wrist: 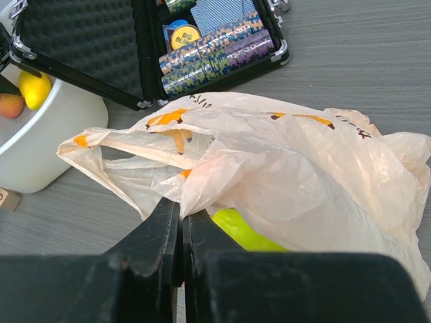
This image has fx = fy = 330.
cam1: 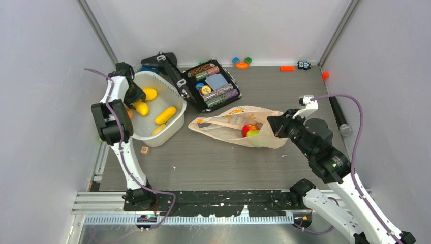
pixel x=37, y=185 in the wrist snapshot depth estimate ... 21.9 inches.
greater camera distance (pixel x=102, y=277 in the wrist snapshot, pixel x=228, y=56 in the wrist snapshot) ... Pixel x=228, y=56 in the wrist snapshot.
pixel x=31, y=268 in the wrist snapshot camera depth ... 1.3 inches.
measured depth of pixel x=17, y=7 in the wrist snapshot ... 15.2 inches.
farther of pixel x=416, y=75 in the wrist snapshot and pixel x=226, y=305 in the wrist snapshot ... Pixel x=416, y=75 in the wrist snapshot.
